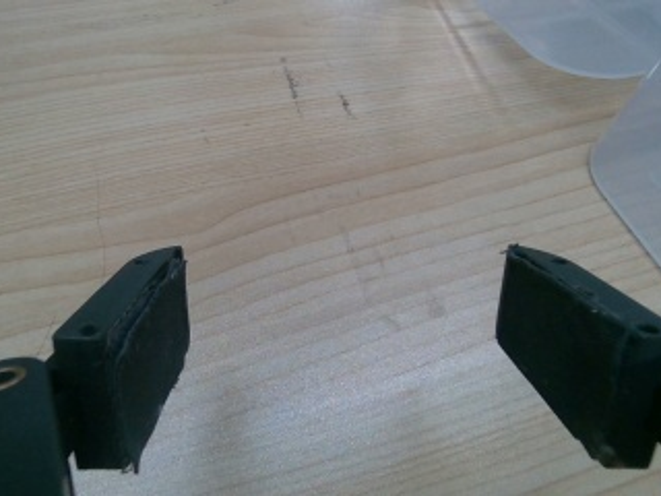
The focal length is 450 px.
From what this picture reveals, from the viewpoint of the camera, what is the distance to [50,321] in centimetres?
14.6

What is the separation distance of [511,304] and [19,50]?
256 millimetres

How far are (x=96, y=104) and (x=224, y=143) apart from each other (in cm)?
6.7

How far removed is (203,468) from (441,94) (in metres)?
0.18

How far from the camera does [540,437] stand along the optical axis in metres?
0.14

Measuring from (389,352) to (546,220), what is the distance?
0.278 feet

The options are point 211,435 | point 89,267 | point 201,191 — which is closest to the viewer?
point 211,435

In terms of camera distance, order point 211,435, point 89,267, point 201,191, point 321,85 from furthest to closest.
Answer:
1. point 321,85
2. point 201,191
3. point 89,267
4. point 211,435

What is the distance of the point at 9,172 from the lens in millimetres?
177

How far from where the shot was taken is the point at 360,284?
0.16 meters

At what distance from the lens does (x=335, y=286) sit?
161mm

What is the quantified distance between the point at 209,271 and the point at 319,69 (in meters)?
0.12

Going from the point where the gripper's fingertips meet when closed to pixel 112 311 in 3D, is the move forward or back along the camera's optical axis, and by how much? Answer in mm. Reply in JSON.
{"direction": "back", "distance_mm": 44}

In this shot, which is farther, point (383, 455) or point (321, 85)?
point (321, 85)

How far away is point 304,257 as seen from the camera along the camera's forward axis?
0.17 meters

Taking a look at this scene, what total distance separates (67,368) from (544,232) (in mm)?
168

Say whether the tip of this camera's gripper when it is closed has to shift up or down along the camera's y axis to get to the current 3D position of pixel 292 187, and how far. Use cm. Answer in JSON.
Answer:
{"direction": "up", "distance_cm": 3.2}

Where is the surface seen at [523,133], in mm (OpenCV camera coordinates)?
(85, -51, 204)

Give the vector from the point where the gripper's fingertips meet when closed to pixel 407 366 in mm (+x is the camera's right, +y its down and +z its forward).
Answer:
(24, 31, 34)

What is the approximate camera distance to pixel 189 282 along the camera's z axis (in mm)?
158

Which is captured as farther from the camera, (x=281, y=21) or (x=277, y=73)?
(x=281, y=21)

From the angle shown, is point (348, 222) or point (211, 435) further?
point (348, 222)

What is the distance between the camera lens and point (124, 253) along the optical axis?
0.531 feet

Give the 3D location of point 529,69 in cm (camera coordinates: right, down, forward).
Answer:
(9.8, -8.8, 22.8)

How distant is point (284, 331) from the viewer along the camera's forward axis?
5.95 inches

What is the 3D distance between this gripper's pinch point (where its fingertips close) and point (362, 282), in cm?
5.0

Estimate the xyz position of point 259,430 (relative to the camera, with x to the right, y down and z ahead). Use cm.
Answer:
(-2.2, 5.5, 13.4)
